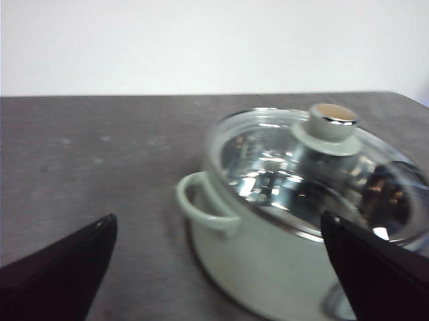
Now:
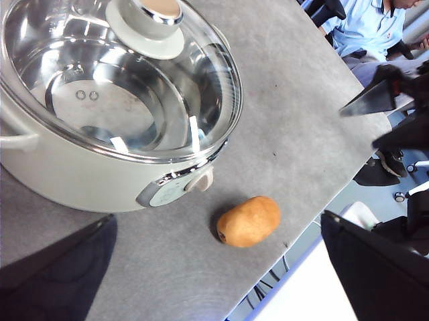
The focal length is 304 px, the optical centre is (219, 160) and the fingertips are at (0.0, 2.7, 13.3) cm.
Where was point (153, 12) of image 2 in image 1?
[332, 118]
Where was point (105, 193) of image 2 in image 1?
[291, 290]
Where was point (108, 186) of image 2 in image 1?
[295, 280]
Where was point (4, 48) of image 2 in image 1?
[221, 162]
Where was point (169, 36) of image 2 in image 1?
[346, 138]
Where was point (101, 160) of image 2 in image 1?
[292, 243]
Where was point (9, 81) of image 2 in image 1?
[222, 176]
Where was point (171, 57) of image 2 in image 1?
[348, 155]
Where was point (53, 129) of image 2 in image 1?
[254, 210]
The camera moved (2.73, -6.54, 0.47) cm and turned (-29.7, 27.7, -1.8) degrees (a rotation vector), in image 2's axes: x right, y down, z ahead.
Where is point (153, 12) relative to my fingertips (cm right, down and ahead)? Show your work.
Match in image 1: (332, 118)
Lens distortion: small
Corrected for the turn = (332, 118) rotated by (29.7, -27.7, 1.8) degrees = (189, -65)
Parallax in y = -65 - 12 = -77 px
Pixels from centre = -65 - 160 = -225 px
Depth = (focal length · move down - pixels from centre · move ahead) / parallax = (304 · (-6.54) - (-225) · 0.47) / (-77) = (-1988.16 - (-105.75)) / (-77) = -1882.41 / (-77) = 24.4 cm
Right of the camera = (x - centre x) · depth / focal length = (153 - 219) · 24.4 / 304 = -5.3 cm
Down from the camera = (y - centre y) · depth / focal length = (12 - 160) · 24.4 / 304 = -11.9 cm
Offset = (right, down, depth) - fingertips = (-5.3, -11.9, 24.4) - (0.0, 2.7, 13.3) = (-5.3, -14.6, 11.1) cm
Between the fingers? no
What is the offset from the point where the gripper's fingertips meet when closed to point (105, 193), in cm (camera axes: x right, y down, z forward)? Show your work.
Match in image 1: (291, 290)
Lens distortion: small
Corrected for the turn = (291, 290) rotated by (29.7, -27.7, 1.8) degrees = (136, 122)
Parallax in y = 122 - 193 = -71 px
Pixels from centre = 122 - 160 = -38 px
Depth = (focal length · move down - pixels from centre · move ahead) / parallax = (304 · (-6.54) - (-38) · 0.47) / (-71) = (-1988.16 - (-17.86)) / (-71) = -1970.3 / (-71) = 27.8 cm
Right of the camera = (x - centre x) · depth / focal length = (105 - 219) · 27.8 / 304 = -10.4 cm
Down from the camera = (y - centre y) · depth / focal length = (193 - 160) · 27.8 / 304 = 3.0 cm
Offset = (right, down, depth) - fingertips = (-10.4, 3.0, 27.8) - (0.0, 2.7, 13.3) = (-10.4, 0.3, 14.5) cm
Between the fingers? no
